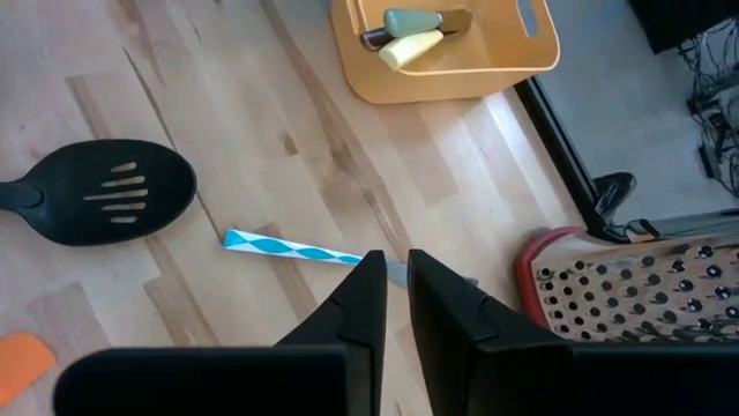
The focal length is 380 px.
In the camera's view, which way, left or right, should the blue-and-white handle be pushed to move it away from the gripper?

Left

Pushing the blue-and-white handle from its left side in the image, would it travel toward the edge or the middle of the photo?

The middle

